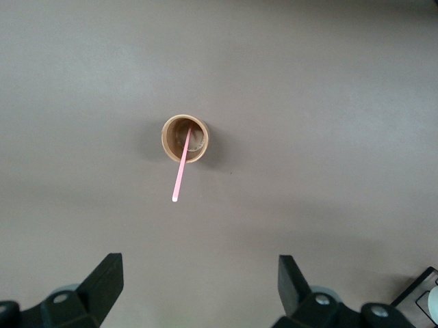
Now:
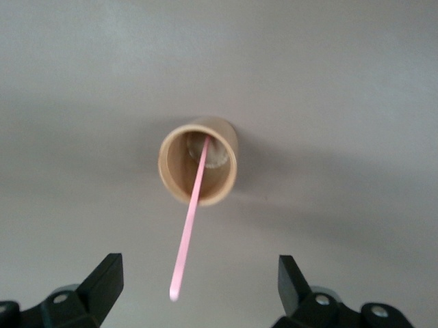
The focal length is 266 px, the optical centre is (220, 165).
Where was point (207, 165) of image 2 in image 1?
[189, 150]
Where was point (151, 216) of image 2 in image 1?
[150, 191]
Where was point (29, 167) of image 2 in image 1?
[60, 158]
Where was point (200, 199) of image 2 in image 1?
[187, 159]
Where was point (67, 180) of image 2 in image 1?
[88, 166]
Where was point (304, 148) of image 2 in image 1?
[254, 137]
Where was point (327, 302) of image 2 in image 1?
on the gripper
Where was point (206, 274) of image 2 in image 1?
[191, 234]
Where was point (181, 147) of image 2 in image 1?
[173, 136]
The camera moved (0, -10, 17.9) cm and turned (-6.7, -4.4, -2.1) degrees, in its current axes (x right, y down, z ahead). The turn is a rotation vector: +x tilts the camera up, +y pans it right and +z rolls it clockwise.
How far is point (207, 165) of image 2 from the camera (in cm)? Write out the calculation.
Same point in image 1: (189, 150)
Lens distortion: small
Corrected for the turn = (189, 150) rotated by (6.7, 4.4, 2.1) degrees = (210, 118)
Shift in y = 118 − 165 = -47 px
Pixels from centre = 118 − 165 = -47 px
Depth = (focal length × move down − pixels from centre × move ahead) / shift = (266 × (-10) − (-47) × 17.9) / (-47) = (-2660 − (-841.3)) / (-47) = -1818.7 / (-47) = 38.7 cm
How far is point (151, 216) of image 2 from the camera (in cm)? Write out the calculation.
Same point in image 1: (150, 191)
Lens distortion: small
Corrected for the turn = (150, 191) rotated by (6.7, 4.4, 2.1) degrees = (171, 157)
Shift in y = 157 − 216 = -59 px
Pixels from centre = 157 − 165 = -8 px
Depth = (focal length × move down − pixels from centre × move ahead) / shift = (266 × (-10) − (-8) × 17.9) / (-59) = (-2660 − (-143.2)) / (-59) = -2516.8 / (-59) = 42.7 cm
